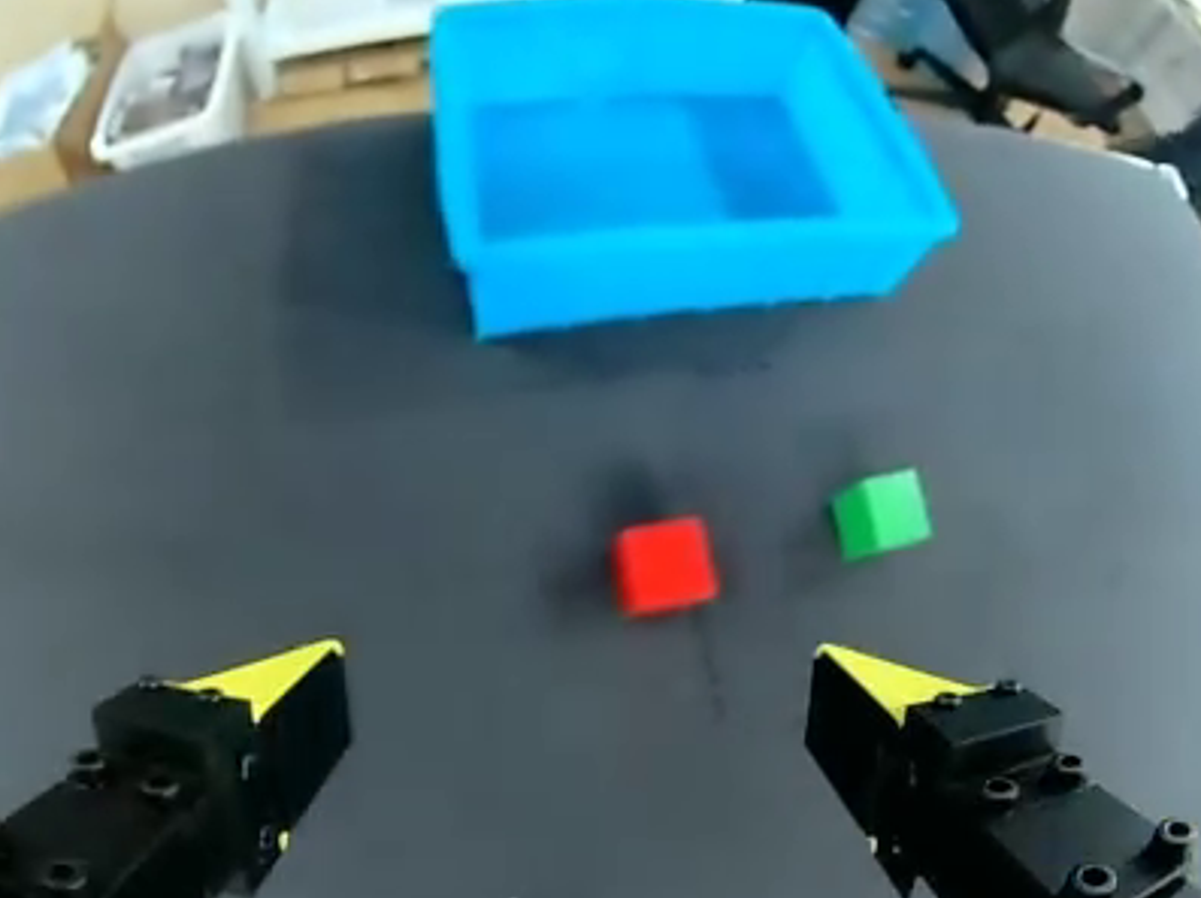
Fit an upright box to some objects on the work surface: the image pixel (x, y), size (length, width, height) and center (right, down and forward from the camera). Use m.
green cube: [878, 515], [0.038, 0.033, 0.029], [0.122, 0.032, 0.263] m

